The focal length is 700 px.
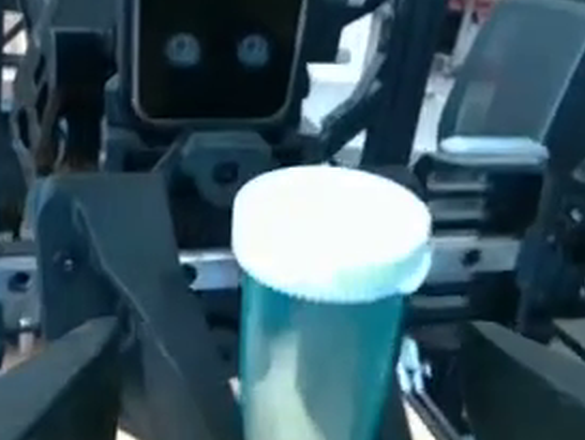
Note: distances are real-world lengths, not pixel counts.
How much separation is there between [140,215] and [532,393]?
3.99 inches

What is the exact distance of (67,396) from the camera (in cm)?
7.5

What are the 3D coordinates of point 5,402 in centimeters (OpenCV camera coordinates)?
(-3.1, 2.0, 7.3)

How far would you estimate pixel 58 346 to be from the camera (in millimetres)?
90

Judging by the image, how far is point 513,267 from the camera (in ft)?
0.66

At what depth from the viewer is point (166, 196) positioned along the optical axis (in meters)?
0.17

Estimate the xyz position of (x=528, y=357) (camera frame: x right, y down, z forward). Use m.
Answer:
(0.031, 0.018, 0.093)

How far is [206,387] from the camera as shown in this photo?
123mm

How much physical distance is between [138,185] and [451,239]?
8.8 centimetres

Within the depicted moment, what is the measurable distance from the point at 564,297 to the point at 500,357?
691 millimetres

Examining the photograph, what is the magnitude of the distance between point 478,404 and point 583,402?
22 mm

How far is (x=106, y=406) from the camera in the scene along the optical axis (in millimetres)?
89

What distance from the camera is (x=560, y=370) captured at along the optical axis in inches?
3.47

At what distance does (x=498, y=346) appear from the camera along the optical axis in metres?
0.10

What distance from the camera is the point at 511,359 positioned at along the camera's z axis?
0.09 metres

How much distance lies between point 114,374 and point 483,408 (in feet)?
0.17

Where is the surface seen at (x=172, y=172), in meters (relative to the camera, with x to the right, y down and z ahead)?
(-0.032, -0.013, 0.185)
